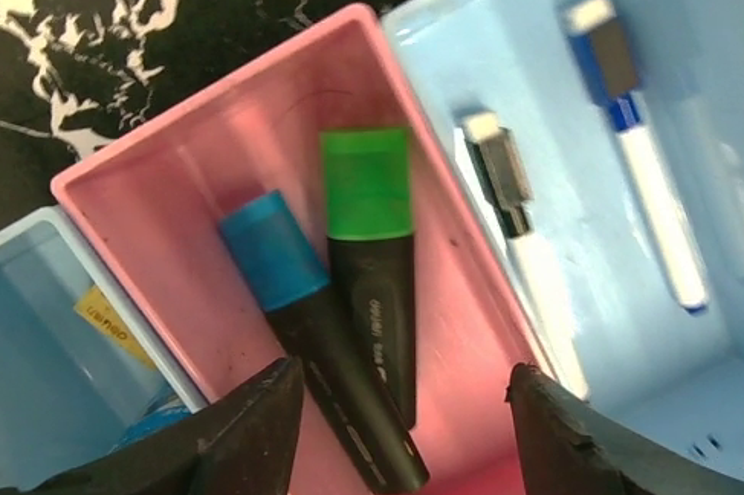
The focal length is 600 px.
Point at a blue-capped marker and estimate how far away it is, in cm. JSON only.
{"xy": [598, 34], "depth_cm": 17.5}
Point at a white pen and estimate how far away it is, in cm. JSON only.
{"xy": [489, 141], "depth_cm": 18.1}
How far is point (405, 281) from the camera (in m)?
0.190
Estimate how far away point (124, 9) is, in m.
0.175
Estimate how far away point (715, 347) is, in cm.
22.0
